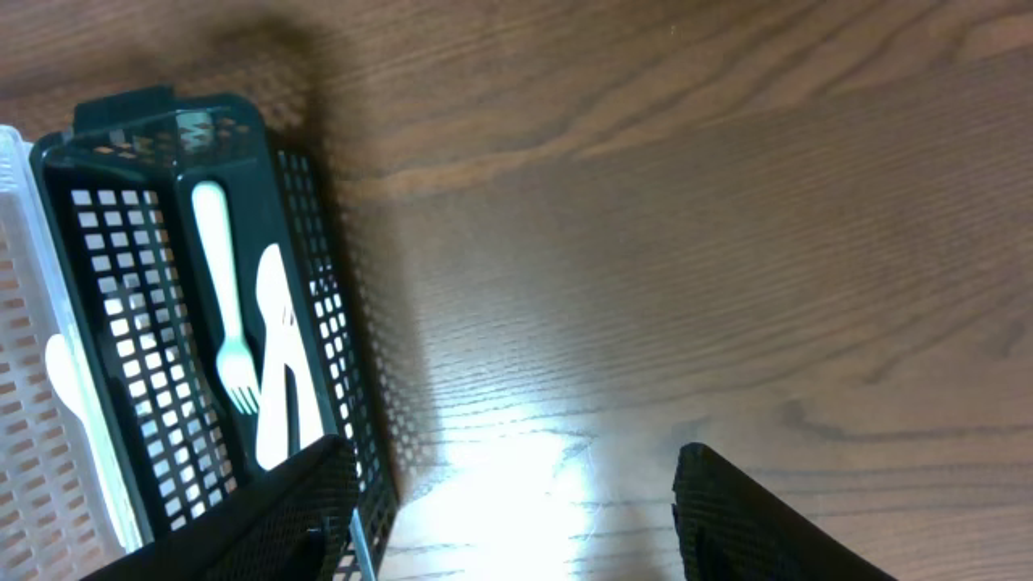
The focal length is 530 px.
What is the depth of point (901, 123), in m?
0.303
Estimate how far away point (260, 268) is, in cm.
33.7
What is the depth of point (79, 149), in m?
0.267
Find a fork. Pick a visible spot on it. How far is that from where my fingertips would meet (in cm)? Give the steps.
Where the fingertips would meet: pixel (510, 480), depth: about 9.5 cm
Fork: pixel (234, 362), depth: about 34.6 cm
Forward = object depth - fingertip depth = 34.6 - 9.5 = 25.1 cm
Right of the fingertips: about -18.4 cm
Down from the fingertips: about 1.4 cm
Distance = sqrt(forward^2 + right^2 + down^2) = sqrt(25.1^2 + (-18.4)^2 + 1.4^2) = 31.2 cm
